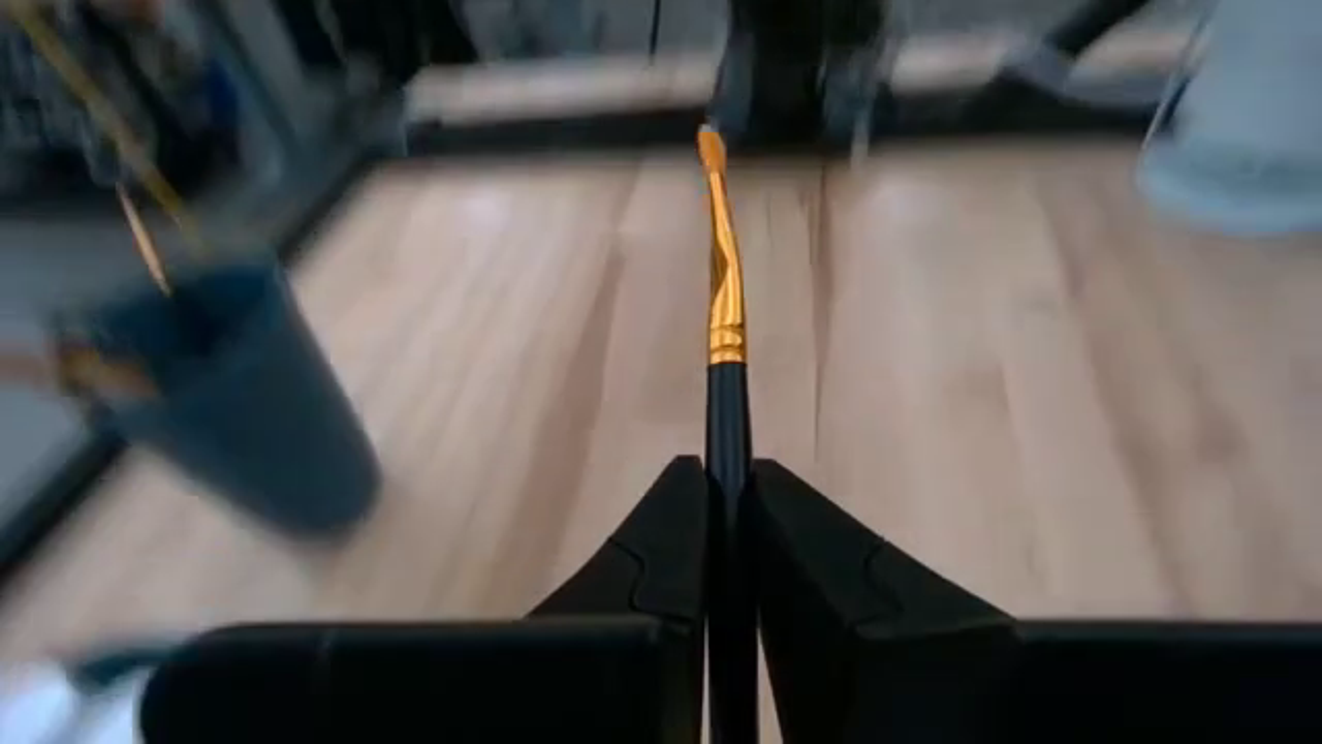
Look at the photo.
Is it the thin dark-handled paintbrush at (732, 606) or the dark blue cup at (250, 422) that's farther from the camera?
the dark blue cup
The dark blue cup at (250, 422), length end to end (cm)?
about 11.2 cm
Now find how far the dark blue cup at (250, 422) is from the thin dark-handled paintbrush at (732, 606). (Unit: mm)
about 227 mm
